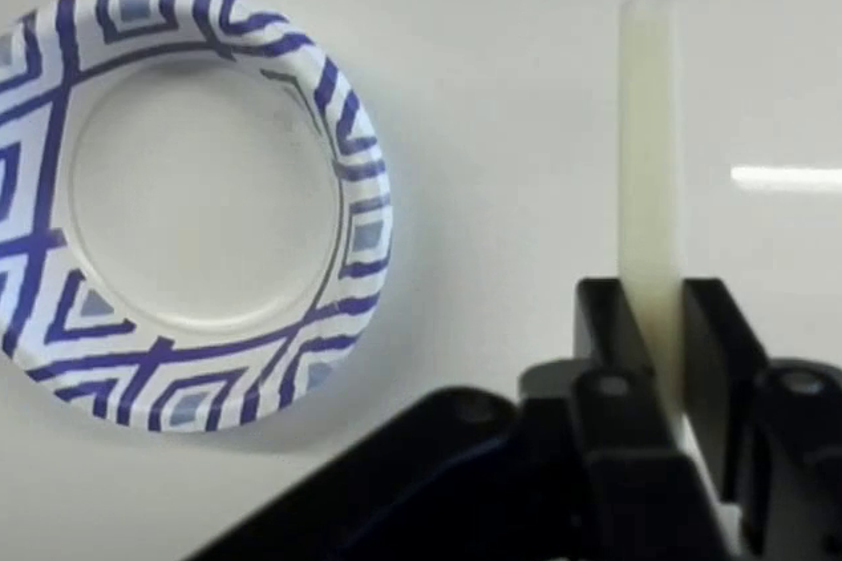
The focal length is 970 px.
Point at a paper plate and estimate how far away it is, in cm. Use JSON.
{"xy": [165, 198], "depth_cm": 34.8}
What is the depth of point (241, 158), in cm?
34.3
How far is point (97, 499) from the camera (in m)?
0.374
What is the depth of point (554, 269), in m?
0.342
